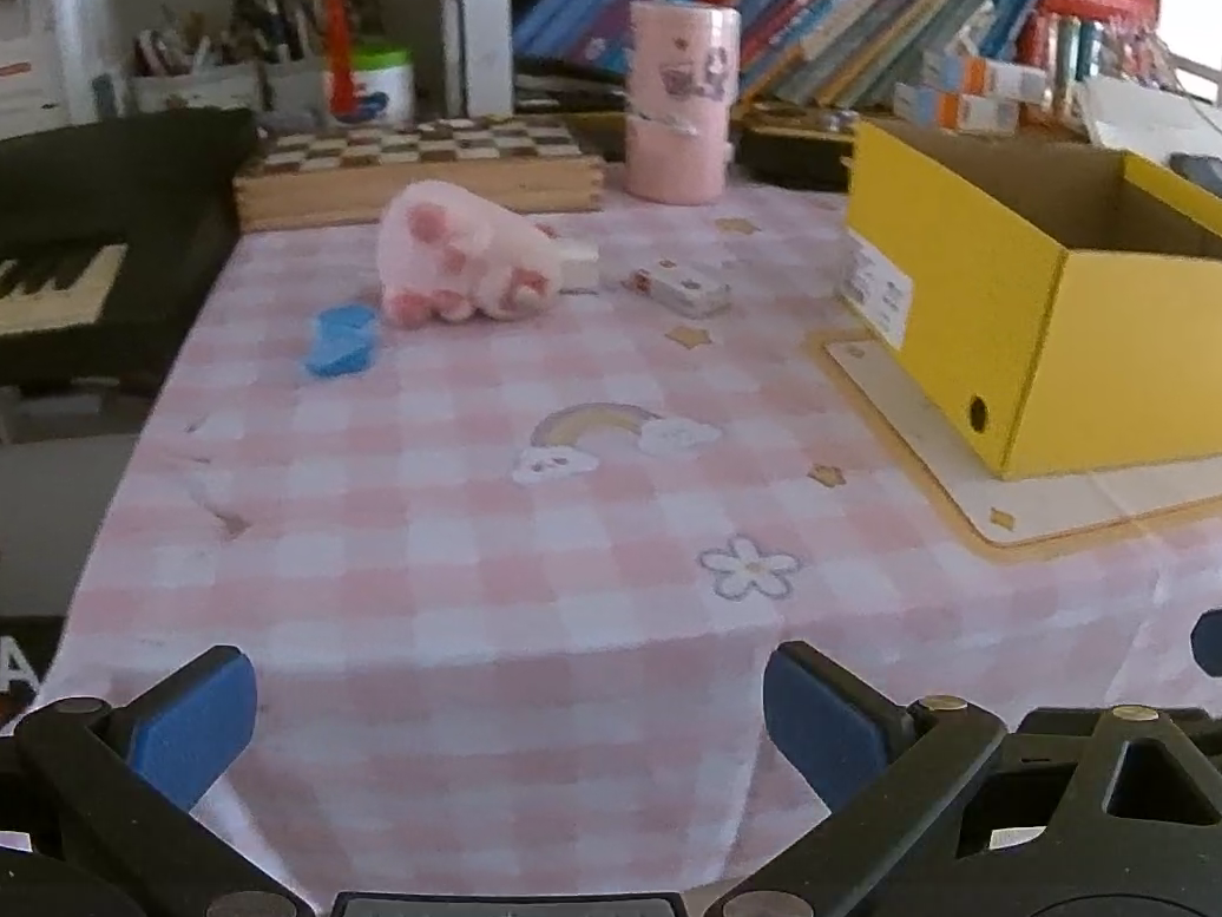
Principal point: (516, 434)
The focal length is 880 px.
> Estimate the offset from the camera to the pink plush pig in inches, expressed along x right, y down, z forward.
-1.3, -4.0, 18.6
